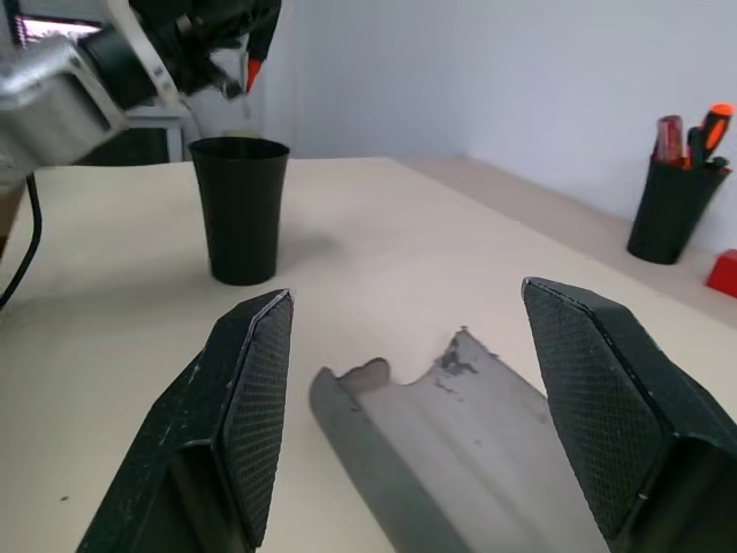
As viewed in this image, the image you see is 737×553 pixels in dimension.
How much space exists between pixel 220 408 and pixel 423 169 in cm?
81.0

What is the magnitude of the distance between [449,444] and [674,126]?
1.525 ft

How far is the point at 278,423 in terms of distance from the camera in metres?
0.085

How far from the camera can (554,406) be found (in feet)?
0.289

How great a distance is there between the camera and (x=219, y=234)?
1.228 ft

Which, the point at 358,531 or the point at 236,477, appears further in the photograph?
the point at 358,531

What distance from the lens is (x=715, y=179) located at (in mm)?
509

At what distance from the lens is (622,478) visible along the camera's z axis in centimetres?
6.6

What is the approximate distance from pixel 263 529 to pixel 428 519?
0.476 feet

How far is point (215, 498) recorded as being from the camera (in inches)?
2.44

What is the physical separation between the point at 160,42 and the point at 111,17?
27mm

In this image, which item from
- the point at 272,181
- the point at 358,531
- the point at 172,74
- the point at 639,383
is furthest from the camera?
the point at 272,181

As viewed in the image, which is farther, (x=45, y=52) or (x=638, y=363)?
(x=45, y=52)

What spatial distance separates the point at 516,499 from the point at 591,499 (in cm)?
19.4

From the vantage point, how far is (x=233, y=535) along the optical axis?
6.6 centimetres

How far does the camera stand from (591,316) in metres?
0.075

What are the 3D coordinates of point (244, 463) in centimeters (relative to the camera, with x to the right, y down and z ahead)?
(-1.8, 2.7, 6.6)

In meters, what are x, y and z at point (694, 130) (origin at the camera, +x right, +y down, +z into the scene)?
(0.372, -0.163, 0.515)

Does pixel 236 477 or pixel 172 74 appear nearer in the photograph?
pixel 236 477

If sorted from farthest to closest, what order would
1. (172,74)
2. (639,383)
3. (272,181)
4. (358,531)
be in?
1. (272,181)
2. (172,74)
3. (358,531)
4. (639,383)

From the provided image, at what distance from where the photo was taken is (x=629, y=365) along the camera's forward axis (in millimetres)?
65

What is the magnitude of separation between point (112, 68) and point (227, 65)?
0.073 metres

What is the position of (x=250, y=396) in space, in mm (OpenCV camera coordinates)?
(-18, 19, 70)
